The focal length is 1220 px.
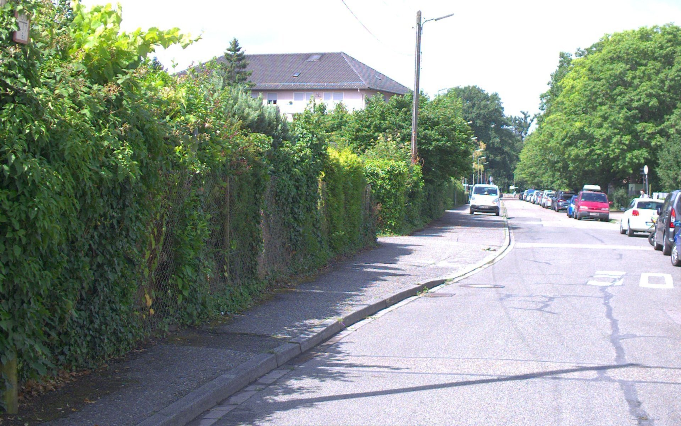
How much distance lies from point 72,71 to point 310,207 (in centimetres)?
1014

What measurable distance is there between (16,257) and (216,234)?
217 inches

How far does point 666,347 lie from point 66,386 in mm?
6965

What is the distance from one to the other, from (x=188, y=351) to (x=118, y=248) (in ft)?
5.27

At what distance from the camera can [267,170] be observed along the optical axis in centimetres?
1525

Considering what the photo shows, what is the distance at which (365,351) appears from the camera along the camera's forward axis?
12061mm

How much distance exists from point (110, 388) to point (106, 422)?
3.74 ft

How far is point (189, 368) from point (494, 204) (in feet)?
202

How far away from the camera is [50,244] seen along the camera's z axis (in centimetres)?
732

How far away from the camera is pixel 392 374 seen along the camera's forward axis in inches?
415

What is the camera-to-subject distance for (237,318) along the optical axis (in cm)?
1331

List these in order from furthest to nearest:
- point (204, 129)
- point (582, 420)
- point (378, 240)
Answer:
point (378, 240)
point (204, 129)
point (582, 420)

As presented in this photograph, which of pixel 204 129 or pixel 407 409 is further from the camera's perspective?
pixel 204 129

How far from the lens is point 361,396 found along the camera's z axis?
936cm

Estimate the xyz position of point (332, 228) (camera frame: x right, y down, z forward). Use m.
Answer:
(-0.11, 0.36, 22.36)

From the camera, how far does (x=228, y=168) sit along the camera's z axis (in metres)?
13.0

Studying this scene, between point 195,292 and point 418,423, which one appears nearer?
point 418,423

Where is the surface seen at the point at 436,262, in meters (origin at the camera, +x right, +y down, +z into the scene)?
(2.06, 1.12, 25.45)

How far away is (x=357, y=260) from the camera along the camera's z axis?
2443cm

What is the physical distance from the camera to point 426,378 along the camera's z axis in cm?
1037

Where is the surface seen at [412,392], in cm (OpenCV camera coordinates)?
(59, 143, 957)

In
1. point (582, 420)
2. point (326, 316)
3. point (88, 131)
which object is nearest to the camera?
point (88, 131)

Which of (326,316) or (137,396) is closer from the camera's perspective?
(137,396)
